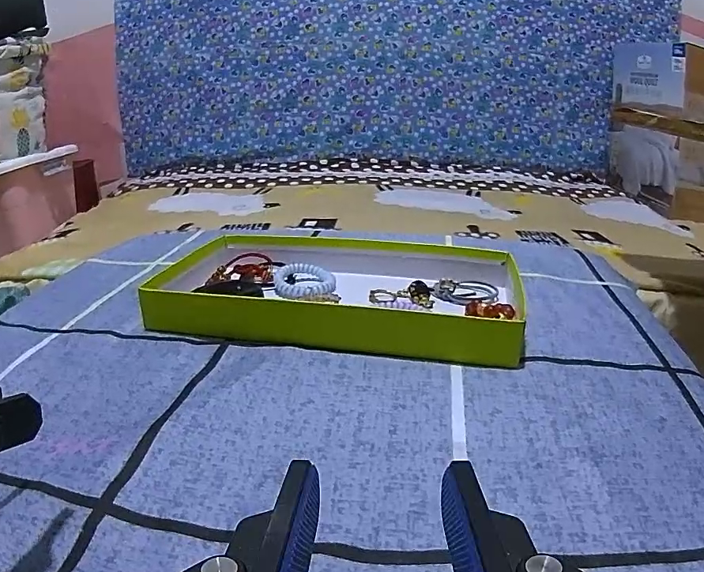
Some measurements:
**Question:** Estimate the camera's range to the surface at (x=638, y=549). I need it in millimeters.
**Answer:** Around 153 millimeters

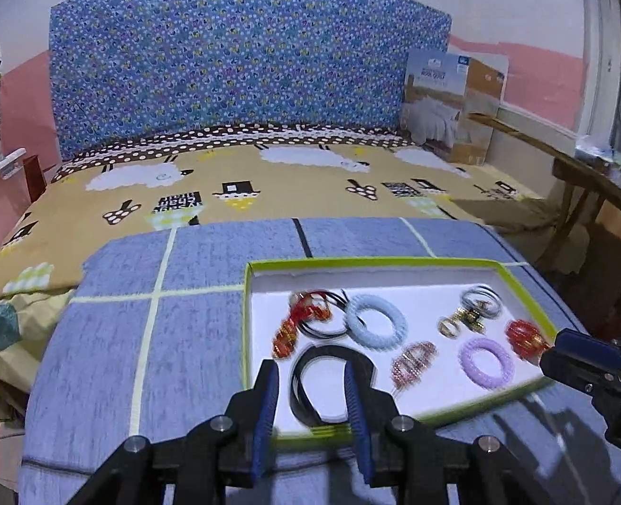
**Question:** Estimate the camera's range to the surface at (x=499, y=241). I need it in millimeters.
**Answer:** Around 403 millimeters

